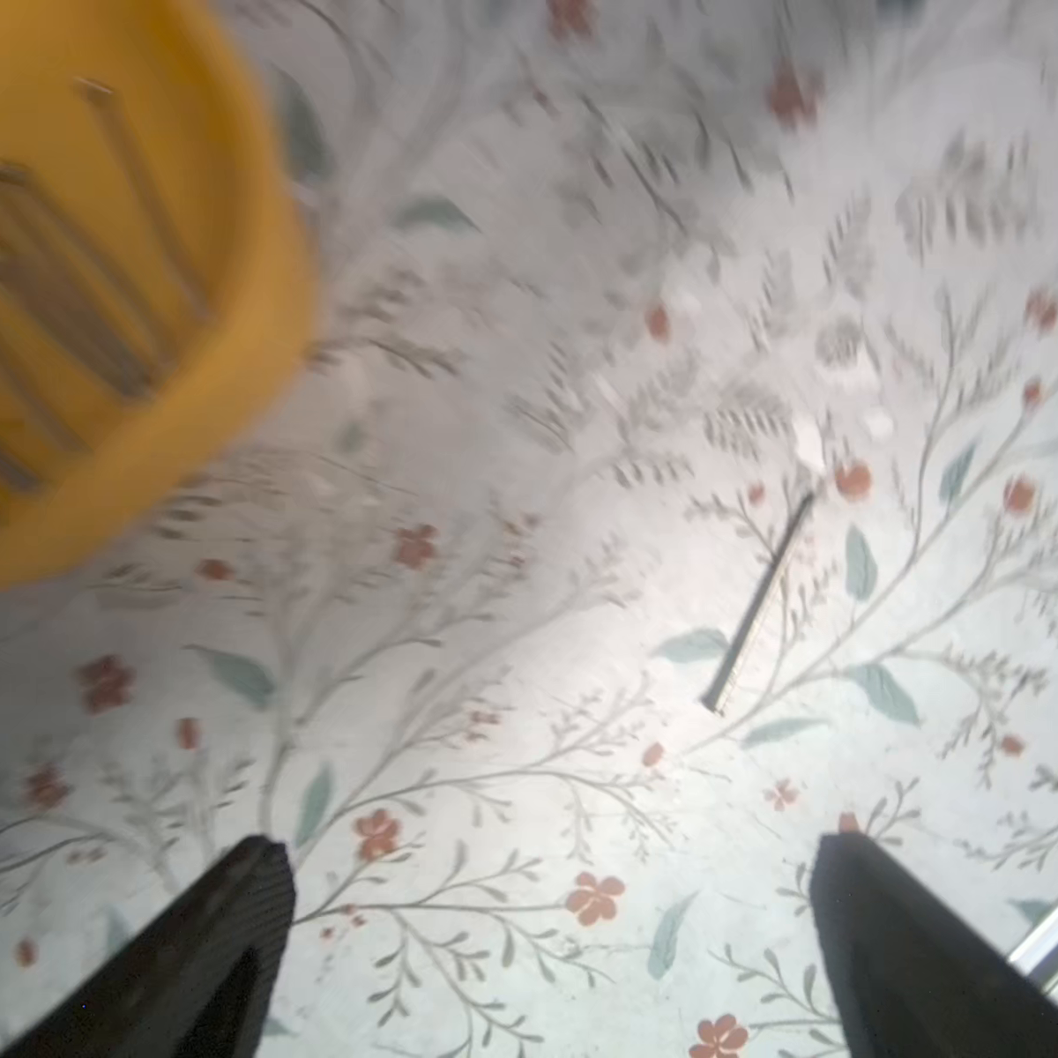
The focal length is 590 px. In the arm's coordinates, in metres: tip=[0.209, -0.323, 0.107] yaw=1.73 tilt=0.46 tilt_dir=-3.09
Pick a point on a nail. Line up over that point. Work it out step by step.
Nail: at (761, 600)
Going straight down, the gripper lands at: (529, 693)
Offset right in the picture ≈ 0.076 m
Offset up in the picture ≈ 0.027 m
Picture right, in the arm's axes = (cos(yaw), sin(yaw)) = (cos(1.73), sin(1.73)) = (-0.159, 0.987)
Picture up, in the arm's axes = (-sin(yaw), cos(yaw)) = (-0.987, -0.159)
Move = offset right · picture right + offset up · picture up = 0.076 · (-0.159, 0.987) + 0.027 · (-0.987, -0.159) = (-0.039, 0.071) m
Target = tip + move = (0.209, -0.323) + (-0.039, 0.071) = (0.170, -0.252) m
Distance to move = √((-0.039)² + 0.071²) = 0.081 m
Already lined up (within 0.02 m)? 0.081 ≥ 0.02, so no
